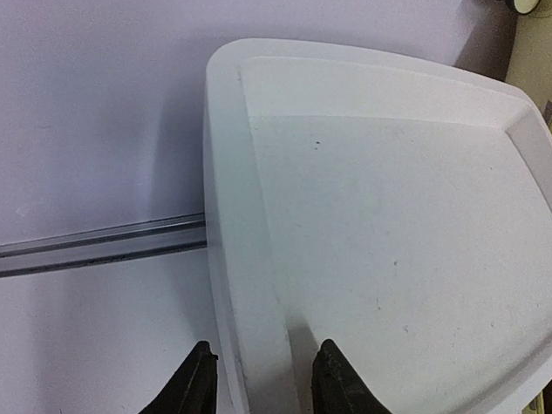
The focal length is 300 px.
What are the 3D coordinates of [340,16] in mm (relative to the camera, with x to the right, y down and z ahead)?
(54, -156, 207)

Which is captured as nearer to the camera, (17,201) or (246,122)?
(246,122)

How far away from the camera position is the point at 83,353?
26.2 cm

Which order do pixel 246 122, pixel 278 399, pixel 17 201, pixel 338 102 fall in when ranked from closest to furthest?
pixel 278 399
pixel 246 122
pixel 338 102
pixel 17 201

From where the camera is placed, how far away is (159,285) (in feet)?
1.062

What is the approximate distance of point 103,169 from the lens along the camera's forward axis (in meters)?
0.270

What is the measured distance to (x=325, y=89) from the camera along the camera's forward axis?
0.480ft

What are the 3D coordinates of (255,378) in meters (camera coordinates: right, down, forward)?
(-0.005, 0.046, 0.071)

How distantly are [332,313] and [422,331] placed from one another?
47mm

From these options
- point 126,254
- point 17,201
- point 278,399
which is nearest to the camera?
point 278,399

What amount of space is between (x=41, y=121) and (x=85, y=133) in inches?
1.75

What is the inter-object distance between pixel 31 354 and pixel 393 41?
52.7 cm

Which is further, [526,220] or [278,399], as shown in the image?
[526,220]

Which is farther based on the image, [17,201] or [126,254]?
[126,254]

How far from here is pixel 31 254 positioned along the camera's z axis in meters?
0.309

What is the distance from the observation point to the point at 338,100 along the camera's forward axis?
0.155 m

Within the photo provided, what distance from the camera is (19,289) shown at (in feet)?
0.897

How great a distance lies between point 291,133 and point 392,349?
4.56 inches

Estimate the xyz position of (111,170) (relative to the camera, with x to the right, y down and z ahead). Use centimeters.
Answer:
(-17.0, -3.7, 27.5)

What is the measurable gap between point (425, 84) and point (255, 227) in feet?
0.474

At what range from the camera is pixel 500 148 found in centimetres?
19.9

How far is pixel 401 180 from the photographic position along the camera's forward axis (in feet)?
0.508

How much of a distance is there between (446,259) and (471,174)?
74 millimetres
